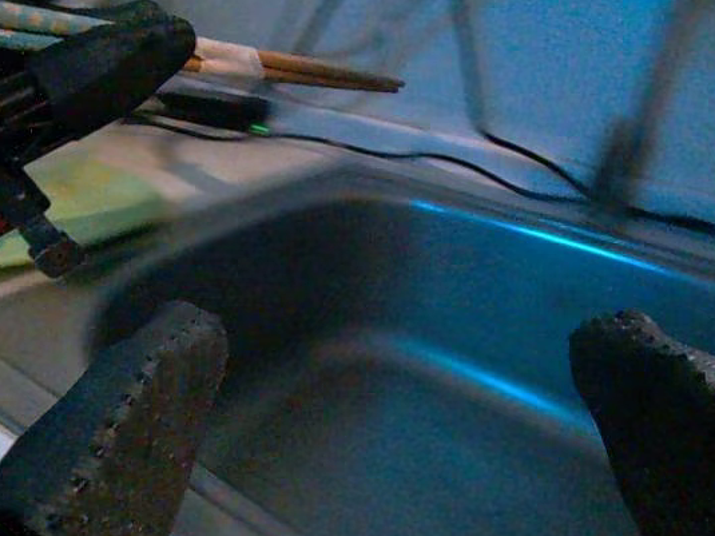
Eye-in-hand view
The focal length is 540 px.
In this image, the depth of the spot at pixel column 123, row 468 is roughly 7cm.
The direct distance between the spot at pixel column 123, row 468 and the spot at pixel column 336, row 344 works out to 46cm.
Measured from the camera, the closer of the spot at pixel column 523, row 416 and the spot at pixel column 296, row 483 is the spot at pixel column 296, row 483.
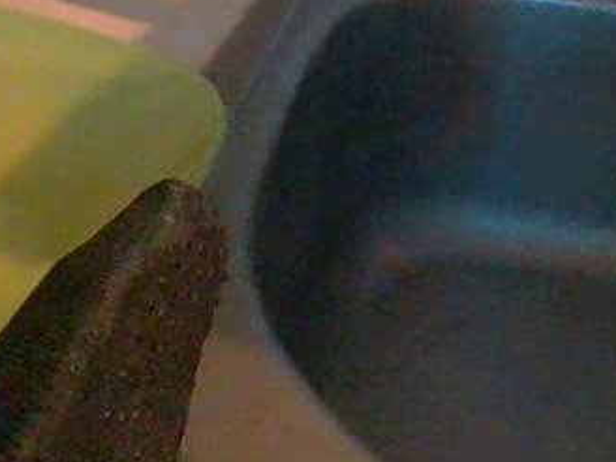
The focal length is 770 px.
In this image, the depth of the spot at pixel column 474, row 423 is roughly 38cm.
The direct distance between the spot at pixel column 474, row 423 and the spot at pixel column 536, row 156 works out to 17cm.
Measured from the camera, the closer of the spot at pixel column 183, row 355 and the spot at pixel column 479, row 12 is the spot at pixel column 183, row 355.
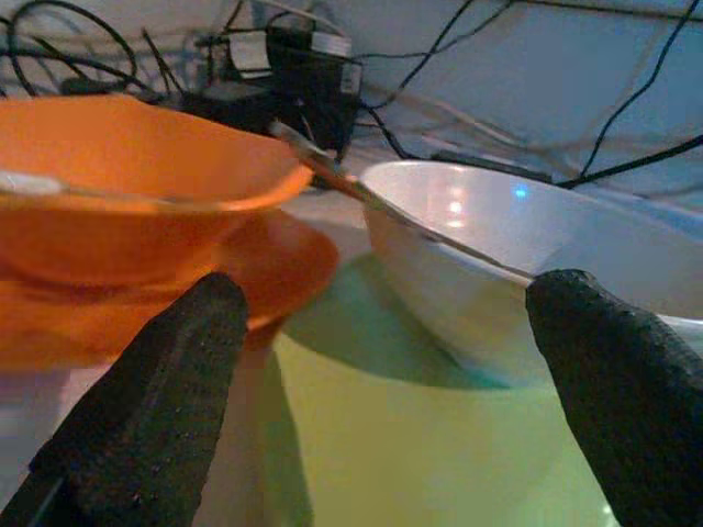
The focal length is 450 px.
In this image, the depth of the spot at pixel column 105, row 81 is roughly 42cm.
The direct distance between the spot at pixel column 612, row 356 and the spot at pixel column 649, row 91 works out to 45cm.
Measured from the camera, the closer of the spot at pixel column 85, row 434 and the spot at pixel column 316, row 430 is the spot at pixel column 85, row 434.
